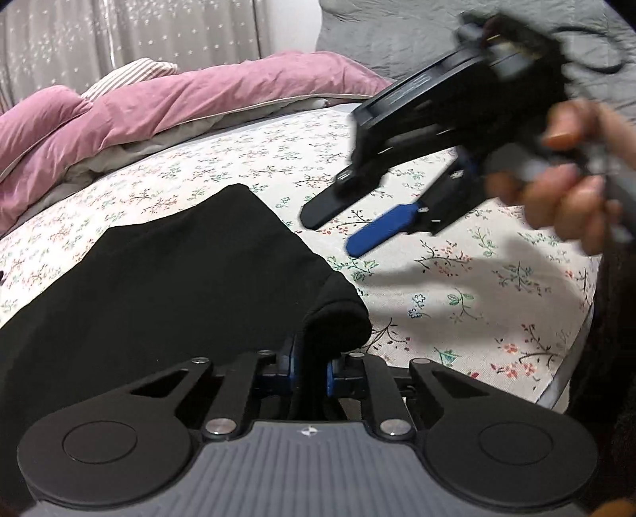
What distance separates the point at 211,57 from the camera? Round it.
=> Approx. 164 centimetres.
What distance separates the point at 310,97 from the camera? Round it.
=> Approx. 71 centimetres.
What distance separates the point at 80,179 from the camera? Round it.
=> Approx. 50 centimetres.
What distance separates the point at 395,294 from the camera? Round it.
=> Approx. 18 centimetres.
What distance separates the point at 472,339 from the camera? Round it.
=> Approx. 15 centimetres.
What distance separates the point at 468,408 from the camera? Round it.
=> Approx. 6 centimetres.
